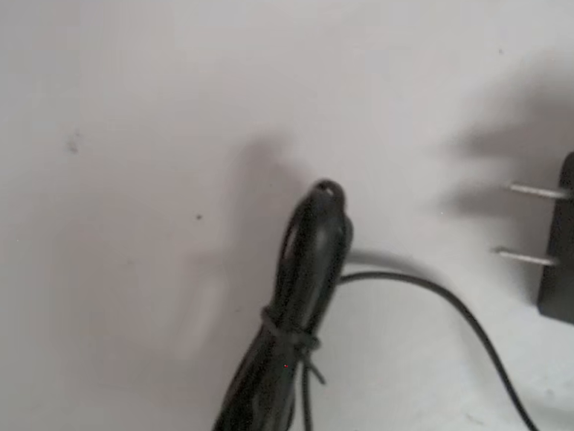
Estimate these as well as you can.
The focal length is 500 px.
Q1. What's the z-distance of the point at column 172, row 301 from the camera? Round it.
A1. The distance from the camera to the point at column 172, row 301 is 5 inches.

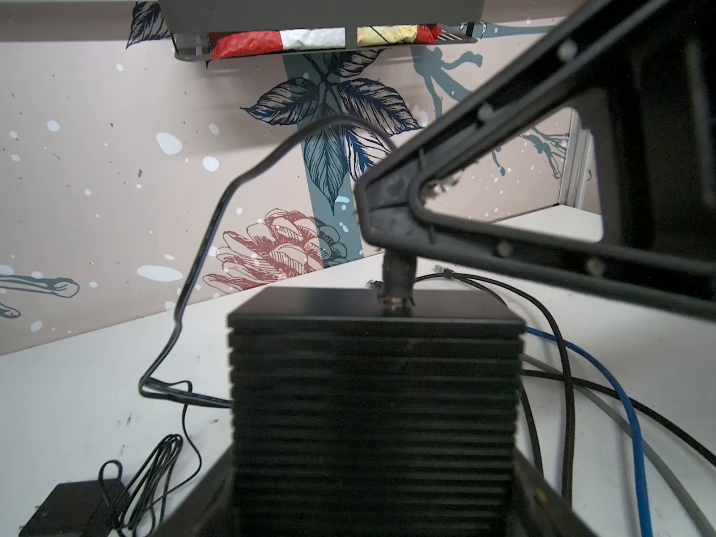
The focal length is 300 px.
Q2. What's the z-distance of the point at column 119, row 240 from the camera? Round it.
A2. The distance from the camera to the point at column 119, row 240 is 20 inches.

